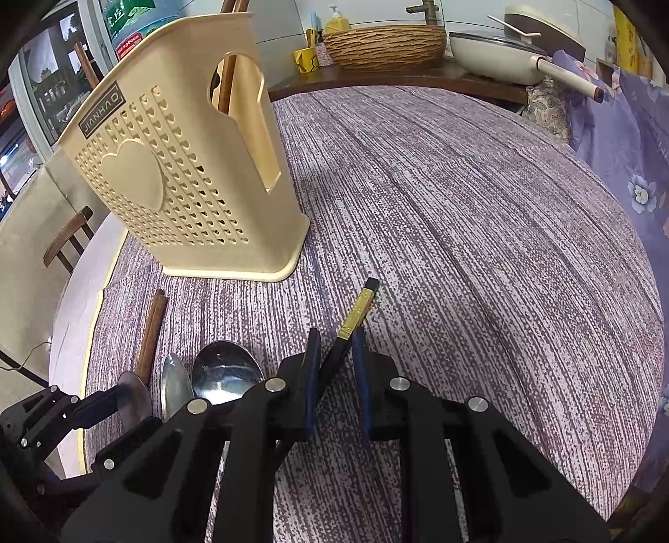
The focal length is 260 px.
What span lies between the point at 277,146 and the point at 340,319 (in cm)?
10.6

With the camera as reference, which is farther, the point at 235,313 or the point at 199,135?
the point at 235,313

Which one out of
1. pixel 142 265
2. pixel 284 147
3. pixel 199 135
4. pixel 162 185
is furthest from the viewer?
pixel 284 147

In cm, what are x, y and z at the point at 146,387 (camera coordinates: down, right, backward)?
(8.1, -13.0, -12.8)

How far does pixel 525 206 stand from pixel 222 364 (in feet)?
0.77

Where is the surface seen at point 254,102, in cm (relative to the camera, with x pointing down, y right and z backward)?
(-8.7, -4.2, -10.8)

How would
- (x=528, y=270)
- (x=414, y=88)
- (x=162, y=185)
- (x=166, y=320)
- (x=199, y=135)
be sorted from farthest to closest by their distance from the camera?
(x=414, y=88) → (x=166, y=320) → (x=528, y=270) → (x=162, y=185) → (x=199, y=135)

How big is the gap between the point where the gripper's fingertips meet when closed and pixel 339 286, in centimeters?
3.5

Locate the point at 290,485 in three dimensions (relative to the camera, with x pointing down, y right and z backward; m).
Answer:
(0.101, -0.021, -0.087)

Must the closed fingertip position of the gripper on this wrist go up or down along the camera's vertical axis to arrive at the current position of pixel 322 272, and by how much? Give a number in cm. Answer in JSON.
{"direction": "up", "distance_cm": 3.5}

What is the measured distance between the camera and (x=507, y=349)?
0.349ft

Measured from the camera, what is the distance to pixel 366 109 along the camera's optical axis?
0.33 metres

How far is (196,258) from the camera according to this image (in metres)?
0.16

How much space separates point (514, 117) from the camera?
0.27m

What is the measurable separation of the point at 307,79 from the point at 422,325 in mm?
816

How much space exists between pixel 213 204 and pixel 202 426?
101 millimetres

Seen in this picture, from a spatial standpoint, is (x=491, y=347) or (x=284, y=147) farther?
(x=284, y=147)

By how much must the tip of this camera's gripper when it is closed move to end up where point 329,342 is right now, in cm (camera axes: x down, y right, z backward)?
(0.1, -0.4, -0.2)

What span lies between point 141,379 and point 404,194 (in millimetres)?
241

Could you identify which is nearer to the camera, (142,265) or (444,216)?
(444,216)

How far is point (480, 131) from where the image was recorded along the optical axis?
24.5cm

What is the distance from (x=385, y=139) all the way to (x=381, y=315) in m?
0.21

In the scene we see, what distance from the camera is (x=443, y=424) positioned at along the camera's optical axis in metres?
0.06

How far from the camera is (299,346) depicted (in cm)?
13.3

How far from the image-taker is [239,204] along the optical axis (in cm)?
11.6

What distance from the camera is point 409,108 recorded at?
31.4 cm

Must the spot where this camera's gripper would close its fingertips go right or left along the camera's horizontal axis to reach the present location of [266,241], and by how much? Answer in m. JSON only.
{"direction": "left", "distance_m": 0.040}
